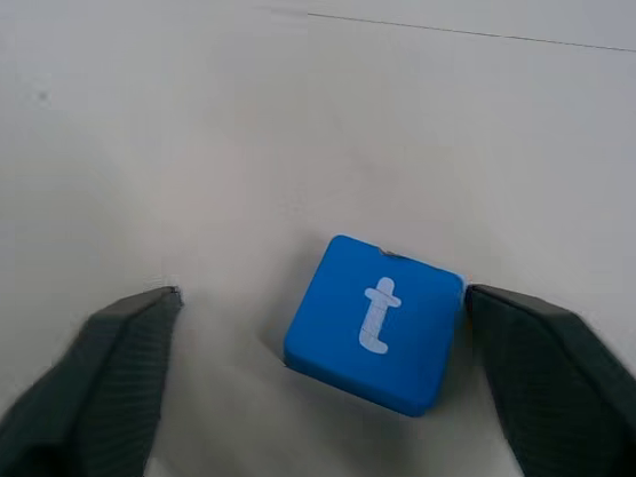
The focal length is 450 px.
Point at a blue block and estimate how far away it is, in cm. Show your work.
Pixel: (372, 328)
Edge pixels: (303, 300), (449, 350)
Span in the image = sqrt((449 - 303)**2 + (350 - 300)**2) = 154 px
Actual span ~ 3.1 cm
Depth = focal length * actual span / span in the image = 450 * 3.1 / 154 = 9.1 cm
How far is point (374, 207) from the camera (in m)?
0.119
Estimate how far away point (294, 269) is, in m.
0.109
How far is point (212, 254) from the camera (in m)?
0.109
